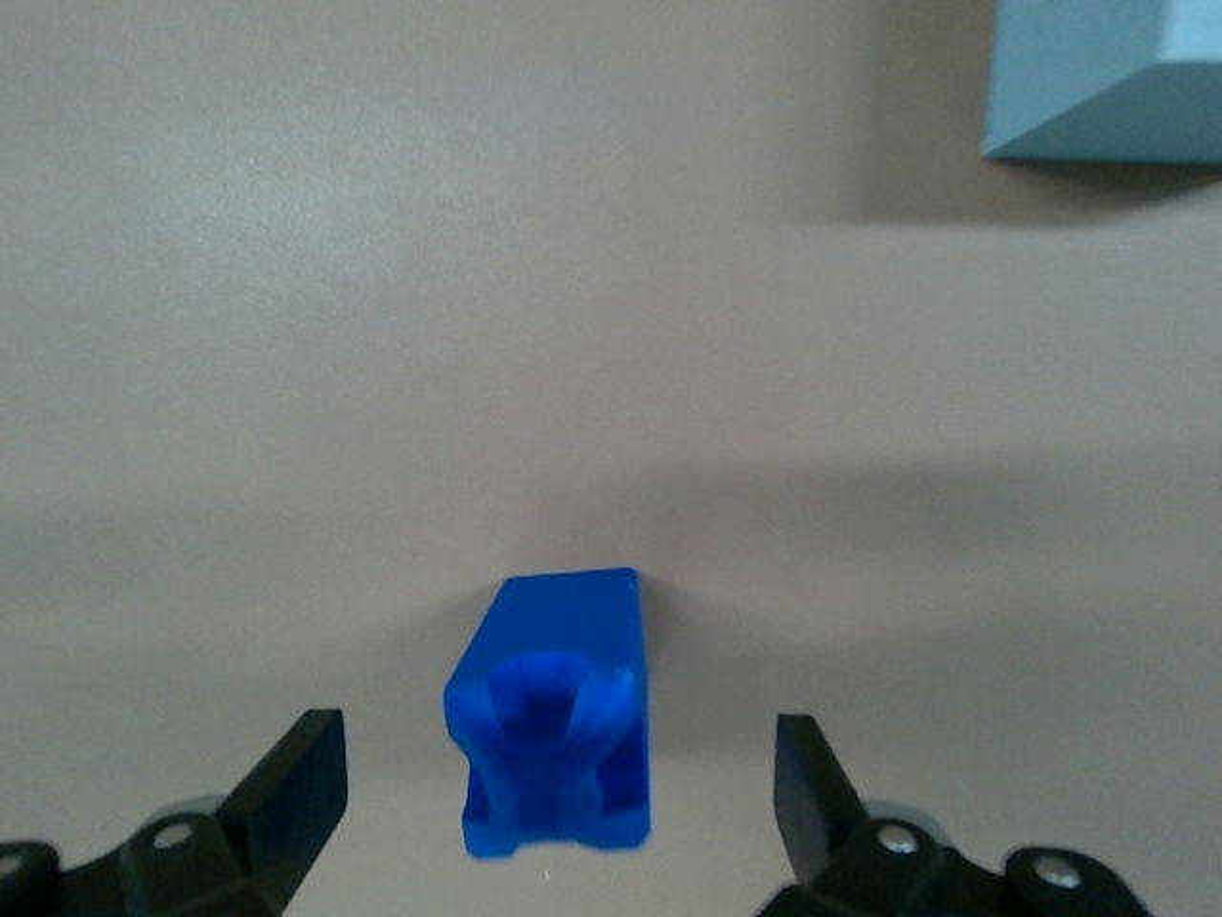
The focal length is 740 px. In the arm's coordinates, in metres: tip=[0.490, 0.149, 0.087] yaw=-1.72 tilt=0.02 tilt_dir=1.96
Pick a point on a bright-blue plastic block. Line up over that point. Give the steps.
Bright-blue plastic block: at (545, 692)
Spot straight below the gripper: (581, 666)
Offset right in the image: about -0.008 m
Offset up in the image: about -0.005 m
Image right, in the arm's axes = (cos(yaw), sin(yaw)) = (cos(-1.72), sin(-1.72)) = (-0.149, -0.989)
Image up, in the arm's axes = (-sin(yaw), cos(yaw)) = (0.989, -0.149)
Move = offset right * image right + offset up * image up = -0.008 * (-0.149, -0.989) + (-0.005) * (0.989, -0.149) = (-0.004, 0.009) m
Target = tip + move = (0.490, 0.149) + (-0.004, 0.009) = (0.486, 0.158) m
Distance to move = sqrt((-0.004)^2 + 0.009^2) = 0.010 m
Already lined up (within 0.02 m)? 0.010 < 0.02, so yes
